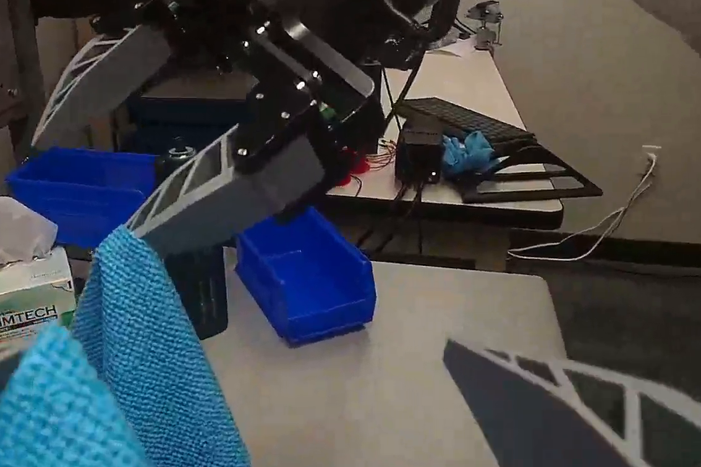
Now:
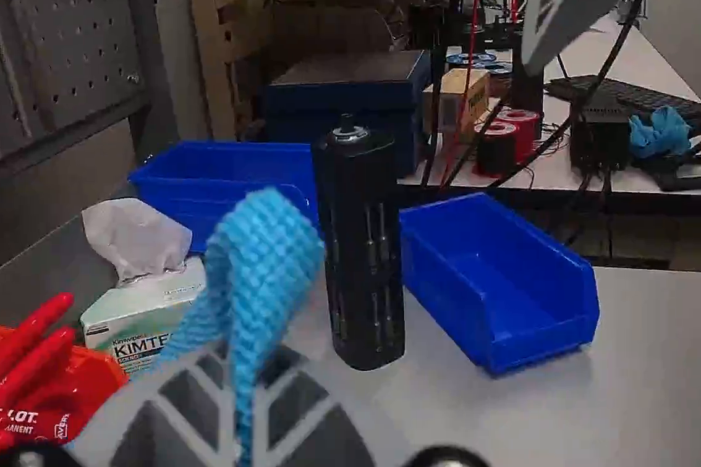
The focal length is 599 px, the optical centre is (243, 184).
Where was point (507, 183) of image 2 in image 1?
[338, 191]
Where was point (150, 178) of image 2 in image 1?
[23, 180]
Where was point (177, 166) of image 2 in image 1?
[47, 170]
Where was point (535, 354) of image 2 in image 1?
[324, 330]
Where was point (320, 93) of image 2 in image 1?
[185, 107]
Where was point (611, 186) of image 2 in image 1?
[421, 197]
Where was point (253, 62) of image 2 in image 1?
hidden
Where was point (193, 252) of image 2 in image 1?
[58, 244]
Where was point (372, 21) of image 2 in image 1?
hidden
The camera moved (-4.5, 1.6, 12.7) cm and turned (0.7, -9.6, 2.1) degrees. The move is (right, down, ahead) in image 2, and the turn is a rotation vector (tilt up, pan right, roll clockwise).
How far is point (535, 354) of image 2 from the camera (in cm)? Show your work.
Match in image 1: (324, 330)
Lens distortion: too large to triangulate
Depth ≈ 47.1 cm
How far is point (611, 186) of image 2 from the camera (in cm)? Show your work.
Match in image 1: (421, 197)
Lens distortion: too large to triangulate
Depth ≈ 73.7 cm
